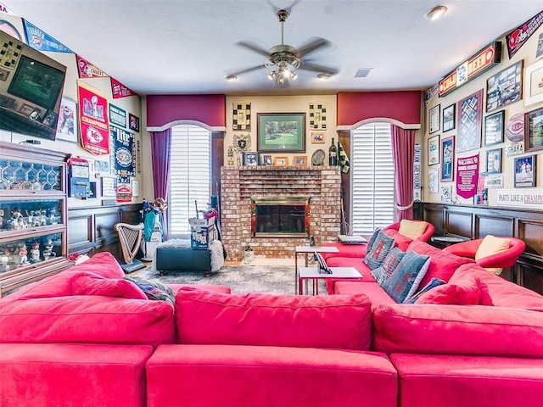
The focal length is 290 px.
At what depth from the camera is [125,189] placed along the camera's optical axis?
16.2 feet

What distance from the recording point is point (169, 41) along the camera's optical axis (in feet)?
11.1

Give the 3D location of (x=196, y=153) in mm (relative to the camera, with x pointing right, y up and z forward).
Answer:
(-1425, 958, 5422)

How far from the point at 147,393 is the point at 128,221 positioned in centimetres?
448

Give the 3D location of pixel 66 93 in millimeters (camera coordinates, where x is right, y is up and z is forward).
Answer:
(-2612, 1401, 3641)

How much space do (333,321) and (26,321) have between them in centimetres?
125

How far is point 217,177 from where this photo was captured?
17.5 ft

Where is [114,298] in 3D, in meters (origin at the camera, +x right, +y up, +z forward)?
(-0.72, -0.43, 1.31)

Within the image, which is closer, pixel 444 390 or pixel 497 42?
pixel 444 390

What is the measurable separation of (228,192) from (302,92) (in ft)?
7.30

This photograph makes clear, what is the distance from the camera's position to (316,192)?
5.21 meters

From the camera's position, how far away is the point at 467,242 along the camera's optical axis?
3600 mm

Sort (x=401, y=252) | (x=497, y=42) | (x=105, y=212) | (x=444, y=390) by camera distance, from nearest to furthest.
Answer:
(x=444, y=390), (x=401, y=252), (x=497, y=42), (x=105, y=212)

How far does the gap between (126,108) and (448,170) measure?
5.44 meters

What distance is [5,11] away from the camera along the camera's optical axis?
279 cm

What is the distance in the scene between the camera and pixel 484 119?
3701 mm

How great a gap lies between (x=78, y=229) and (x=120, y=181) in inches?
48.7

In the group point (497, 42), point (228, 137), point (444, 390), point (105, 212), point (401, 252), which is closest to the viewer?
point (444, 390)

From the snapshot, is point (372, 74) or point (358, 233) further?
point (358, 233)

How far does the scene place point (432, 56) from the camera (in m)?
3.78

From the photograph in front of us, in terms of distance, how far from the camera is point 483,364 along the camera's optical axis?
1.04 meters

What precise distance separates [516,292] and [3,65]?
4347 millimetres
